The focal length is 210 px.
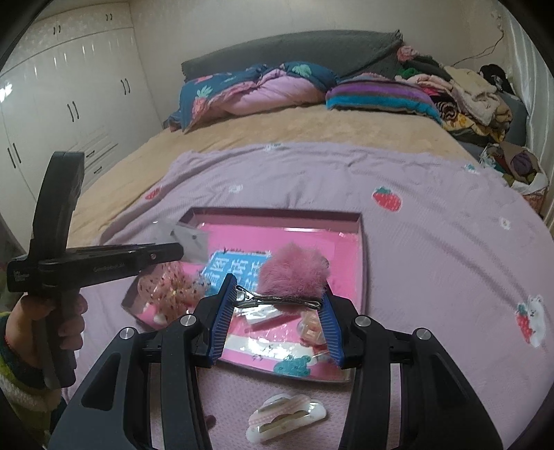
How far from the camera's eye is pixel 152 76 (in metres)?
1.864

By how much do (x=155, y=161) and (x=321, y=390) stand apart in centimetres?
105.1

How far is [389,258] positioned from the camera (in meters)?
0.262

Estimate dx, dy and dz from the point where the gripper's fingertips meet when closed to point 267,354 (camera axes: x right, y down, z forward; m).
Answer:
(-0.010, 0.102, 0.073)

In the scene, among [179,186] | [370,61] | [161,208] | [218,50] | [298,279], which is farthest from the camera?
[218,50]

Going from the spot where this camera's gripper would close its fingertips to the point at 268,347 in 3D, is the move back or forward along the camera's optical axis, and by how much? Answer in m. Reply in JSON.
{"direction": "forward", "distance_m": 0.079}

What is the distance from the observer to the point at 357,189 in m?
0.389

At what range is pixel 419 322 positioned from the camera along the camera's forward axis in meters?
0.185

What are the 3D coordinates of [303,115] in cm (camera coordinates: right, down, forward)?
(13.6, -54.8, 92.9)

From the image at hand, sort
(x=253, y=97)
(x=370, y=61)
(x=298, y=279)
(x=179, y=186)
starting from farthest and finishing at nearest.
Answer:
(x=370, y=61) > (x=253, y=97) > (x=179, y=186) > (x=298, y=279)

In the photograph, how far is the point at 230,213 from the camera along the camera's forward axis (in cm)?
36.7

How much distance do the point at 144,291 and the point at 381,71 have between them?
2.065m

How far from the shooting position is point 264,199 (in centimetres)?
41.0

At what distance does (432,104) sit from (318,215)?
1072 mm

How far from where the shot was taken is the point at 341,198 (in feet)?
1.237

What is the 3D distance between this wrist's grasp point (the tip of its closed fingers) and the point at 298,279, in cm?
3.3

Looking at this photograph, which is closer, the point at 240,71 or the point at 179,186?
the point at 179,186

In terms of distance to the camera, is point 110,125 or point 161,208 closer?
point 161,208

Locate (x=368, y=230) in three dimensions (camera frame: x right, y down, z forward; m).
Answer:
(0.144, 0.005, 0.308)

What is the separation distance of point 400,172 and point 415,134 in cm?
37.1

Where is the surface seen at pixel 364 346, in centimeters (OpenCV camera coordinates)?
(3.2, 4.3, 6.3)

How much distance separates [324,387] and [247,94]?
130.2 cm

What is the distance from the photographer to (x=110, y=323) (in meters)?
0.243

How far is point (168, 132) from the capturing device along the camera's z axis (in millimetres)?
1390

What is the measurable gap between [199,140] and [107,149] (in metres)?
1.697

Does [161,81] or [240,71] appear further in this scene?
[161,81]

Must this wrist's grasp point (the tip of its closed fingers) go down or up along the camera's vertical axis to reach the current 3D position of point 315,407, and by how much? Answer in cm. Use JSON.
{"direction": "down", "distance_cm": 12.1}
